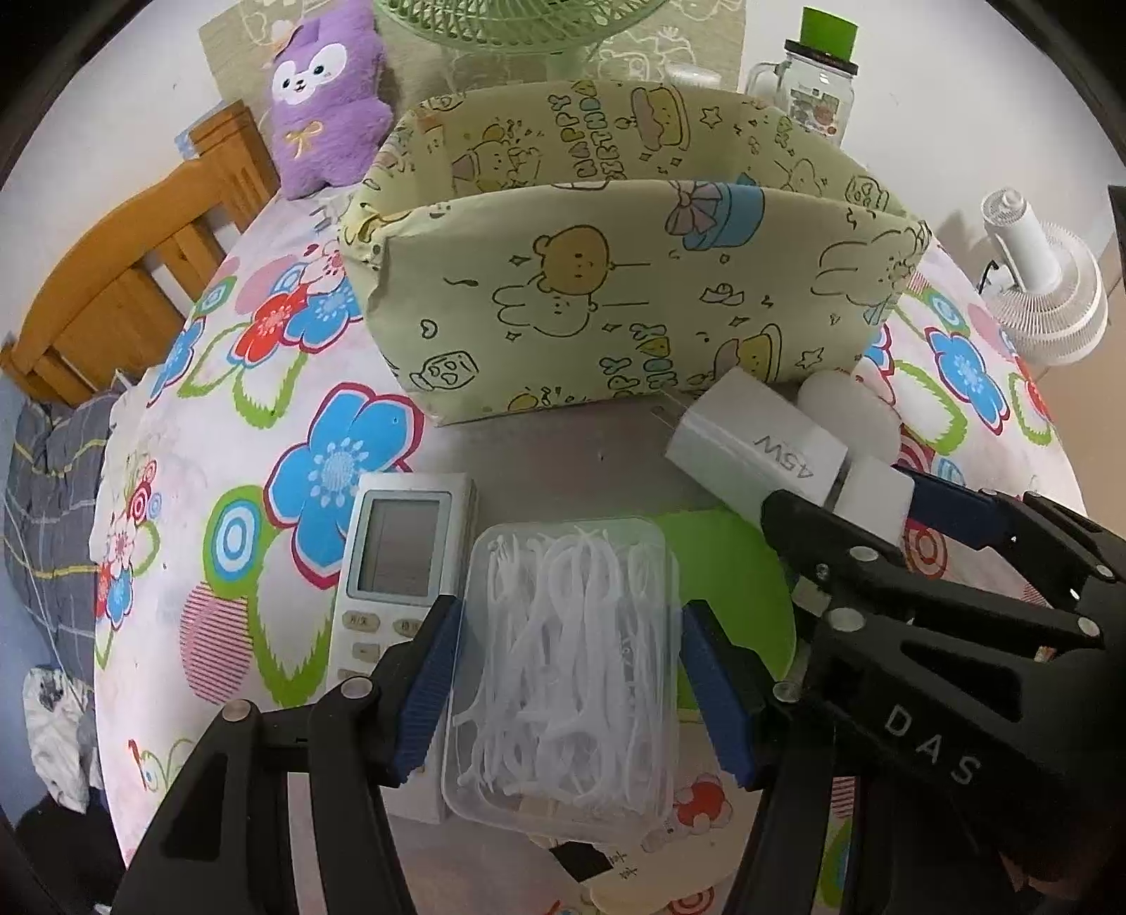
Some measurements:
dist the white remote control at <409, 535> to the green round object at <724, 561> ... 109 mm.
